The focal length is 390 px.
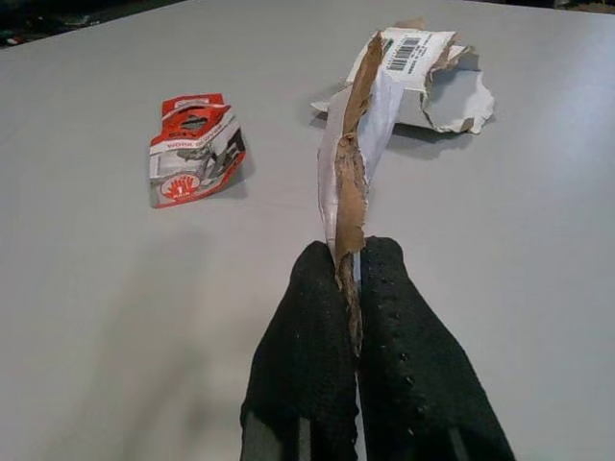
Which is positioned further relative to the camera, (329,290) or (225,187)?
(225,187)

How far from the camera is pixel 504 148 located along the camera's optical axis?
0.26m

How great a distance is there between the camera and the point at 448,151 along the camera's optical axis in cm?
25.6

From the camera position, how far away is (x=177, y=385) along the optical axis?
149mm

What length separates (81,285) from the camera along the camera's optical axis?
0.615ft

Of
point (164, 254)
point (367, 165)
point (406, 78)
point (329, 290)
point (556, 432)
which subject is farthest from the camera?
point (406, 78)

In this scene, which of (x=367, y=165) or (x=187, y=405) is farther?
(x=187, y=405)

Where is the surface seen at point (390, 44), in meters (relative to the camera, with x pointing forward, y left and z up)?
(0.269, -0.053, 0.130)

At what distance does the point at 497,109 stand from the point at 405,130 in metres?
0.08

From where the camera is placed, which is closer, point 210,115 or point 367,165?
point 367,165

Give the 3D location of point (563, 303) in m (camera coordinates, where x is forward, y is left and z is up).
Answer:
(0.165, -0.106, -0.030)

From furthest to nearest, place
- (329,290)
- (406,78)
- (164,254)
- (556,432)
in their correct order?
(406,78), (164,254), (556,432), (329,290)

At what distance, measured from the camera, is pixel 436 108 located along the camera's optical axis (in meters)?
0.28

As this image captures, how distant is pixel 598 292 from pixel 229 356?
159 millimetres

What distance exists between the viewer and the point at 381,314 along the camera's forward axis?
0.07m

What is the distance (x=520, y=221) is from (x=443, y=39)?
134mm

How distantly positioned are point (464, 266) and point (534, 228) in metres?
0.05

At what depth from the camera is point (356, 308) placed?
0.07 m

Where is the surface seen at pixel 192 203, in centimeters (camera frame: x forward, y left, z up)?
(23.0, 7.2, 1.7)

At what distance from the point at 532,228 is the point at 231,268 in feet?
0.51

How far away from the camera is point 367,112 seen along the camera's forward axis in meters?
0.10

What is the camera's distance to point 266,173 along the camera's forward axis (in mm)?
248

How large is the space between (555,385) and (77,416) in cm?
17.3
